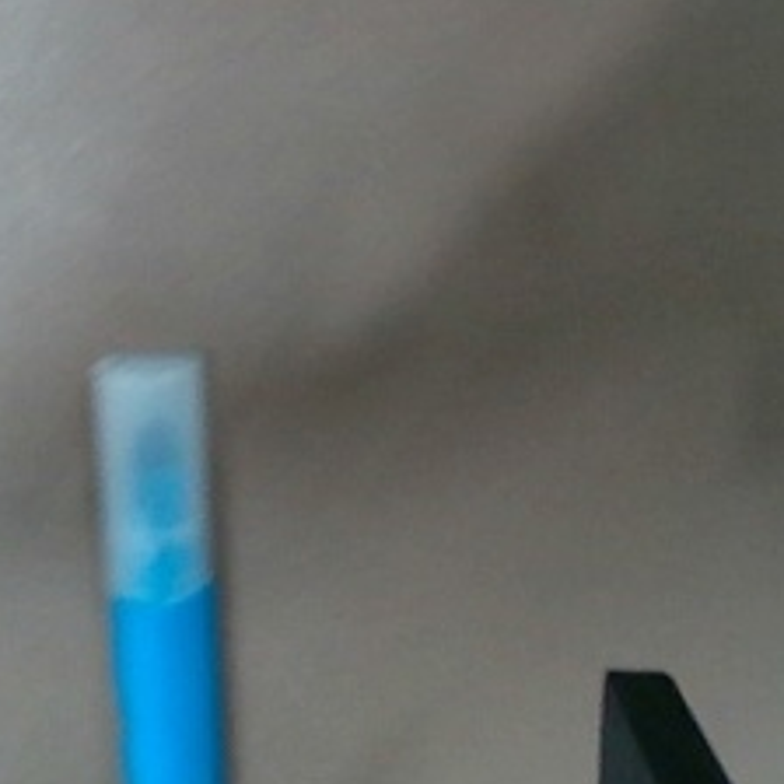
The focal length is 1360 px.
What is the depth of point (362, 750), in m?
0.219
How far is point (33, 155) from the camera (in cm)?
20.3
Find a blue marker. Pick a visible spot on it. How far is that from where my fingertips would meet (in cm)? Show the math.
Where the fingertips would meet: at (220, 701), depth ≈ 16.4 cm
Blue marker: at (148, 397), depth ≈ 20.3 cm
Forward = object depth − fingertip depth = 20.3 − 16.4 = 3.9 cm
Right of the fingertips ≈ -1.3 cm
Down from the fingertips ≈ -3.2 cm
Total distance = √(forward² + right² + down²) = √(3.9² + (-1.3)² + (-3.2)²) = 5.2 cm
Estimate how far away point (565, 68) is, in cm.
20.1
